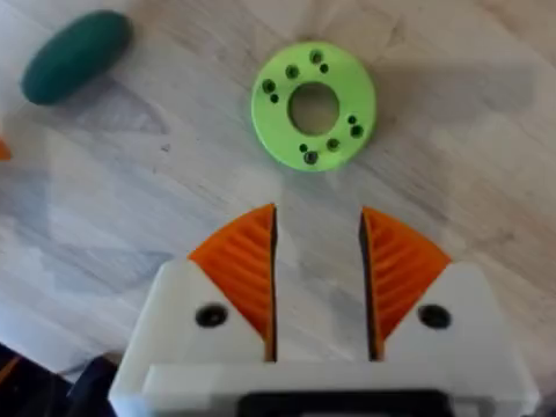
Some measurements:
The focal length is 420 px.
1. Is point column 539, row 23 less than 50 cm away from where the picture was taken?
Yes
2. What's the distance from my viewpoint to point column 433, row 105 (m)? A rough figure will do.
0.31 m
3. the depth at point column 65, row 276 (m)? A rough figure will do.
0.39 m
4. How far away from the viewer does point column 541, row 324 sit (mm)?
352 mm
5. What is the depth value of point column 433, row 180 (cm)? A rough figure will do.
33 cm
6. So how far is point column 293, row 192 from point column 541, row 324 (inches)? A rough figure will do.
10 in
